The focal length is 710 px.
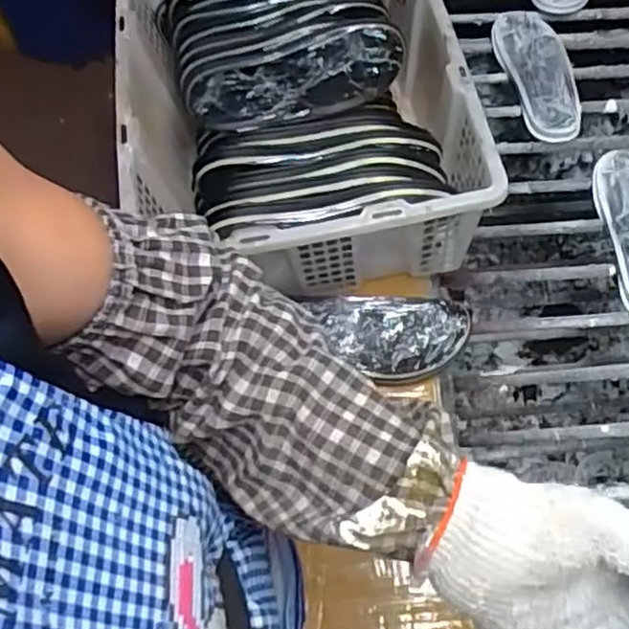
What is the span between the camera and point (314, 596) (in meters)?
0.64

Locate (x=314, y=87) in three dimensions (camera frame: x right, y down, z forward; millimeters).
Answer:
(1, -253, 773)

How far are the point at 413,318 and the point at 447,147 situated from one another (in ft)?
0.60

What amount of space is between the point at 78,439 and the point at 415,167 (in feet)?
1.47

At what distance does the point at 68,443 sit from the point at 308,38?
1.864 ft

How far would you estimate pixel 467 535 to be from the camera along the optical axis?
0.37 m

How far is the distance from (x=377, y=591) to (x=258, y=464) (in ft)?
0.90

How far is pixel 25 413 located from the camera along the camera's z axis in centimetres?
27.7

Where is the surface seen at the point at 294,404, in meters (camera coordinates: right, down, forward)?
(-0.011, 0.051, 0.414)

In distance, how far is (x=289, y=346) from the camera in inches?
16.87

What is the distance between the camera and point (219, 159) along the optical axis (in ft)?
2.16

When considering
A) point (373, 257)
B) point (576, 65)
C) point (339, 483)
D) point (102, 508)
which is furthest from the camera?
point (576, 65)

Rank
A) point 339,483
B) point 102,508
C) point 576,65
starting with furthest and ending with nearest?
point 576,65 → point 339,483 → point 102,508

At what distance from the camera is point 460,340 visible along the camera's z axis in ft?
2.37

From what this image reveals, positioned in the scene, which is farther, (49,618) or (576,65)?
(576,65)

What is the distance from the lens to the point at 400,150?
2.188 ft

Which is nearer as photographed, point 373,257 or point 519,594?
point 519,594

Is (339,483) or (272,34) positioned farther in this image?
(272,34)

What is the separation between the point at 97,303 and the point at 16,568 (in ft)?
0.44

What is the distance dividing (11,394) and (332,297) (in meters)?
0.52

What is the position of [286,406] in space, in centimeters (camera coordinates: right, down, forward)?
(-1.5, 5.2, 41.5)

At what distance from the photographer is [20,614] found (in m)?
0.26

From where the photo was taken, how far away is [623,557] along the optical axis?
0.35 m
